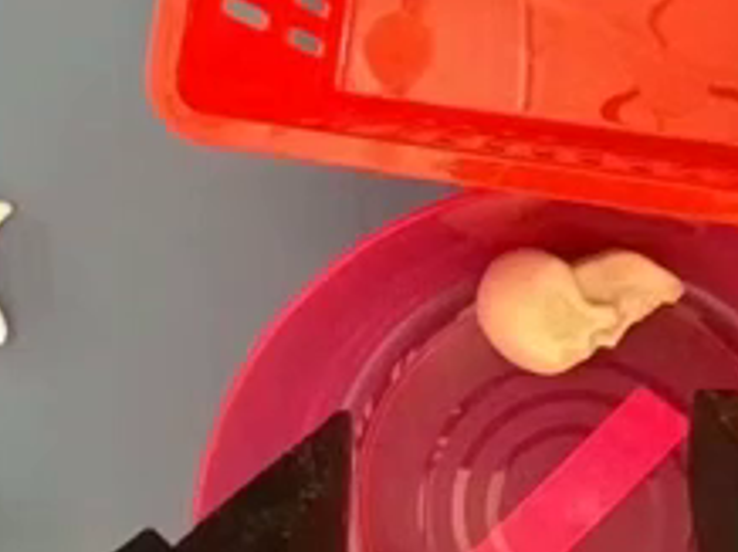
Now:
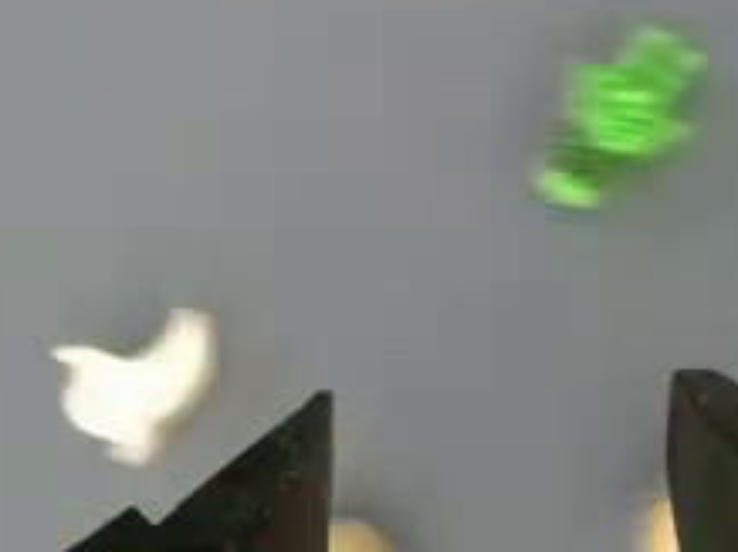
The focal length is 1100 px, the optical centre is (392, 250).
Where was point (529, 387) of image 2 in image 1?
out of view
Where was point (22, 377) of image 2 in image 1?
out of view
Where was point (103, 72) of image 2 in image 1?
out of view
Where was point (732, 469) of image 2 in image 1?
on the gripper
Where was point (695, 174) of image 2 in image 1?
out of view
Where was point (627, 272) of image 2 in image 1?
out of view
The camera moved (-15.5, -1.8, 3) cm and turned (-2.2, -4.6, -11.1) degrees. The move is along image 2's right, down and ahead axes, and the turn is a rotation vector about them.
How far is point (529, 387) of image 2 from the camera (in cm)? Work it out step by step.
In image 1: out of view, so can't triangulate
Depth ≈ 20.6 cm
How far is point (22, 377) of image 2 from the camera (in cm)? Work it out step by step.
In image 1: out of view, so can't triangulate
Depth ≈ 22.7 cm
